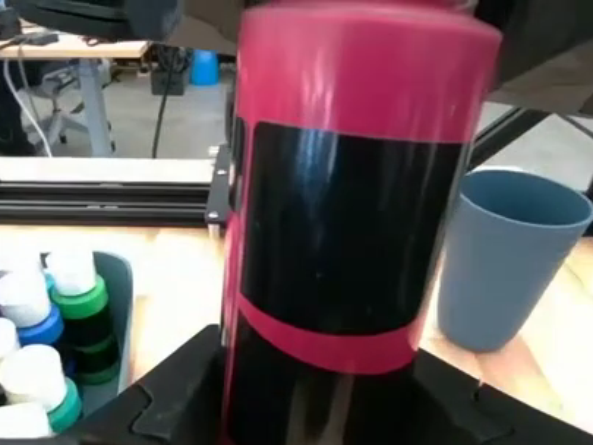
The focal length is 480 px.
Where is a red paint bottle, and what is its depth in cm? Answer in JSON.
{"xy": [349, 264], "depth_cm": 6.7}
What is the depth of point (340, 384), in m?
0.074
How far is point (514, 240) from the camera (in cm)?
29.6
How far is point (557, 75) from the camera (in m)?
0.075
